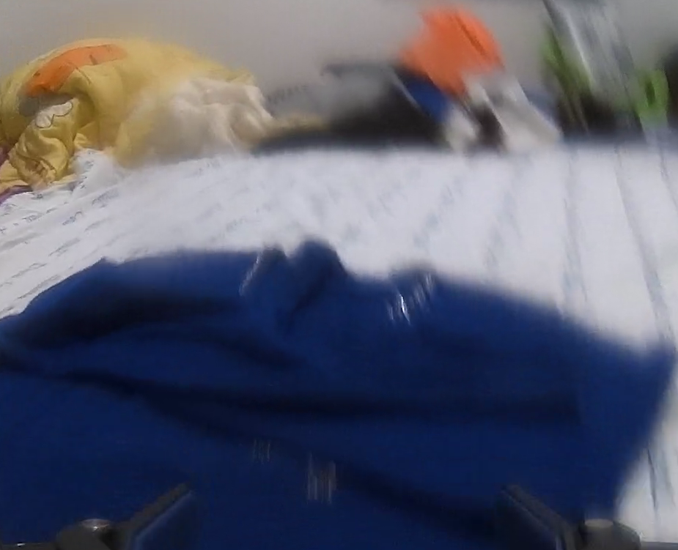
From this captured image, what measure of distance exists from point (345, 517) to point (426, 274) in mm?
217

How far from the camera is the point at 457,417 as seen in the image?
9.75 inches

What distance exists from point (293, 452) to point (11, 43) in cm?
246.0

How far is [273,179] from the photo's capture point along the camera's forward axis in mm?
700

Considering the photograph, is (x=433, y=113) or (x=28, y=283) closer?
(x=28, y=283)

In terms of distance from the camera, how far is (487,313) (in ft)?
1.102

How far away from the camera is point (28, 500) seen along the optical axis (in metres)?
0.220

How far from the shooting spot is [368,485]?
21.4 cm

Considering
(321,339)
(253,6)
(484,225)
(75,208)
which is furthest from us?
(253,6)

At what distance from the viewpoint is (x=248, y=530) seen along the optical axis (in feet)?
0.651

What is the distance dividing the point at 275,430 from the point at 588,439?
0.479 feet

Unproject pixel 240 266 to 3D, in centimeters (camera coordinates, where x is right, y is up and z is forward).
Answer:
(-7.9, 0.7, 43.8)

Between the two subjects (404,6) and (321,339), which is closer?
(321,339)

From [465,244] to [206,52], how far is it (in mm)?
1997

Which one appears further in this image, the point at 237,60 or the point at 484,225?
the point at 237,60

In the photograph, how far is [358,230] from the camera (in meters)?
0.504

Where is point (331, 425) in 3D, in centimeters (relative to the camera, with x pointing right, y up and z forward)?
(-0.4, -7.0, 25.0)

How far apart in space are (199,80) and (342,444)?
85.0 centimetres

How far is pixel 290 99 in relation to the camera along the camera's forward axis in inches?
43.34

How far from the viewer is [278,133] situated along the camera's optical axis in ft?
2.945

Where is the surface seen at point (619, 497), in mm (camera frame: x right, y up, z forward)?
(119, -90, 195)

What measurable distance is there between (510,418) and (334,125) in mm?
716

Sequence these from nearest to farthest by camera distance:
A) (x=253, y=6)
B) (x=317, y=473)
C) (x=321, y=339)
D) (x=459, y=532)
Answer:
(x=459, y=532), (x=317, y=473), (x=321, y=339), (x=253, y=6)
